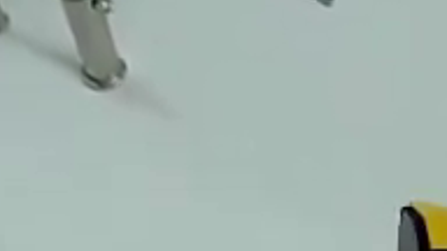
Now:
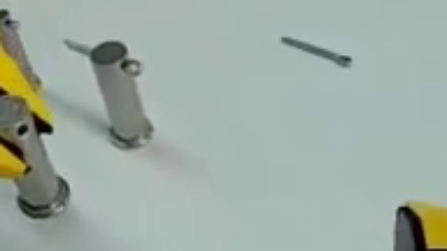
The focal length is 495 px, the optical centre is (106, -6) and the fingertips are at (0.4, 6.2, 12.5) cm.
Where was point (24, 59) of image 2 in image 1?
out of view
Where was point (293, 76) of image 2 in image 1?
[270, 12]
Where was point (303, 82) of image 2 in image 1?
[281, 19]
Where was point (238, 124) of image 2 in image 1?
[214, 62]
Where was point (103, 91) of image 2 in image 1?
[73, 29]
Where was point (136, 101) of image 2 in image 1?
[108, 39]
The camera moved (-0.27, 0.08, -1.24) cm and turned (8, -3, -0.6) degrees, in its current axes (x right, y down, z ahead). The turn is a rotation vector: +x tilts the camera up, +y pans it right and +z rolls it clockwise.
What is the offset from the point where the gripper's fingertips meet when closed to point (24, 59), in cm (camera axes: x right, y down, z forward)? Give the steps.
Same point in image 1: out of view, so can't triangulate
Depth by eye ≈ 32.8 cm
Right of the camera = (x − centre x) × depth ÷ focal length = (24 − 106) × 32.8 ÷ 495 = -5.4 cm
Down from the camera = (y − centre y) × depth ÷ focal length = (59 − (-6)) × 32.8 ÷ 495 = 4.3 cm
Offset = (right, down, depth) − fingertips = (-5.4, 4.3, 32.8) − (0.4, 6.2, 12.5) = (-5.8, -1.9, 20.3) cm
Between the fingers? no
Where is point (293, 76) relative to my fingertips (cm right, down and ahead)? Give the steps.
Same point in image 1: (270, 12)
Lens distortion: too large to triangulate
Depth by eye ≈ 29.1 cm
Right of the camera ≈ 11.7 cm
Down from the camera ≈ 5.1 cm
Offset = (right, down, depth) − fingertips = (11.7, 5.1, 29.1) − (0.4, 6.2, 12.5) = (11.3, -1.1, 16.6) cm
Between the fingers? no
